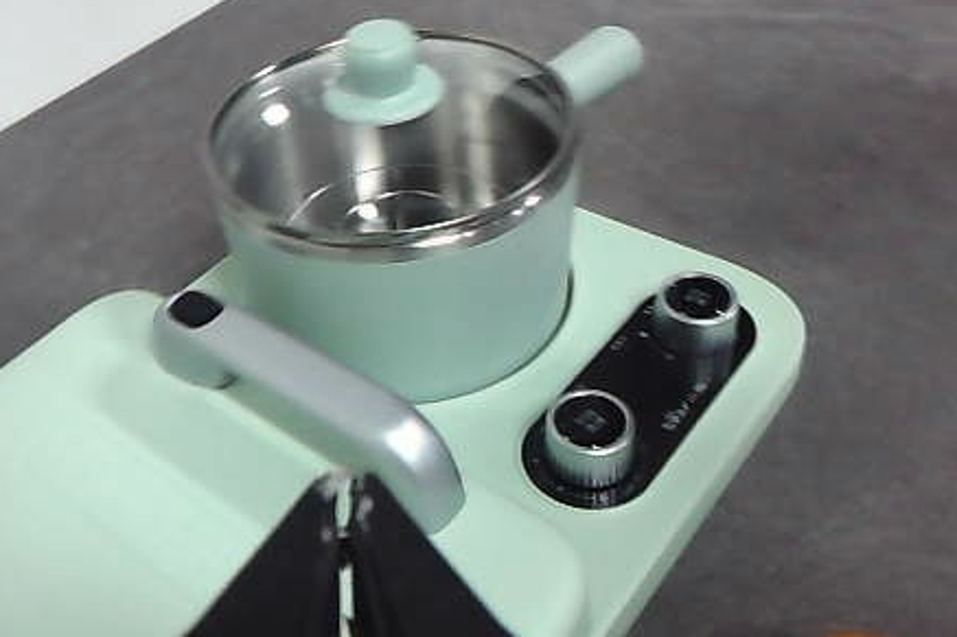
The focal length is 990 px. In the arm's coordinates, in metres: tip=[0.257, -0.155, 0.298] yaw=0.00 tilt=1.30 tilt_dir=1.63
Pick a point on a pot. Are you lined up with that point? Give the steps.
Pot: pixel (369, 259)
Where the gripper would land if lowered vertically: below the image
Error right in the image ≈ -0.016 m
Error up in the image ≈ 0.217 m
Image right, in the arm's axes = (cos(yaw), sin(yaw)) = (cos(0.00), sin(0.00)) = (1.000, 0.000)
Image up, in the arm's axes = (-sin(yaw), cos(yaw)) = (0.000, 1.000)
Move = error right × image right + error up × image up = -0.016 × (1.000, 0.000) + 0.217 × (0.000, 1.000) = (-0.016, 0.217) m
Goal = tip + move = (0.257, -0.155) + (-0.016, 0.217) = (0.241, 0.062) m
Distance to move = √((-0.016)² + 0.217²) = 0.218 m
Lined up (within 0.02 m)? 0.218 ≥ 0.02, so no
